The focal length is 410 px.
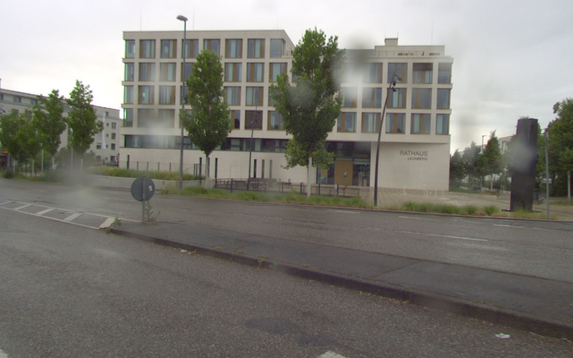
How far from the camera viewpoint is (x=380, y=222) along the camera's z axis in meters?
11.9

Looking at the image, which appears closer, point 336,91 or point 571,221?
point 571,221

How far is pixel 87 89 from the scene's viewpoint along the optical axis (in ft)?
103

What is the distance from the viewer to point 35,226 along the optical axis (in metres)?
11.1

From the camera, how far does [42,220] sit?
12.2 meters

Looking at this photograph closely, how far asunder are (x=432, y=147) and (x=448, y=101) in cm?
617

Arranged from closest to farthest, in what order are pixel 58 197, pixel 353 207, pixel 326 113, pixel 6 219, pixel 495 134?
pixel 6 219, pixel 353 207, pixel 326 113, pixel 58 197, pixel 495 134

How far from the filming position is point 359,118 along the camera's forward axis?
54.2 m

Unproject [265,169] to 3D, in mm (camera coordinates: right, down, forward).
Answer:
(-2952, -1239, 58175)

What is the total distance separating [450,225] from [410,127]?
43987 mm

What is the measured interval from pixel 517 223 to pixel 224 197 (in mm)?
13189

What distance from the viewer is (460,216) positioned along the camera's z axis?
1394 cm

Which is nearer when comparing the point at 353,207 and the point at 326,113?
the point at 353,207

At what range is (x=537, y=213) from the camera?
44.5 ft

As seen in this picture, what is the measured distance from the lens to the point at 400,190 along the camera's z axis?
178 ft

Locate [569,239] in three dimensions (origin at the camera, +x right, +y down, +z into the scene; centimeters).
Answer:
(604, 126, 837)

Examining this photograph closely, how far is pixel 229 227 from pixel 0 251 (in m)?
4.70

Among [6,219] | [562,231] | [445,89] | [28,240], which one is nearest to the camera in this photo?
[28,240]

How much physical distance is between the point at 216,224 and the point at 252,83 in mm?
48306

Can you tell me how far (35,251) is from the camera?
7764 millimetres

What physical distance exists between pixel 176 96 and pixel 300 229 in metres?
53.3

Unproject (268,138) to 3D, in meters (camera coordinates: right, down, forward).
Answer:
(-2.51, -5.51, 56.89)

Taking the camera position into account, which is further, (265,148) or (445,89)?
(265,148)
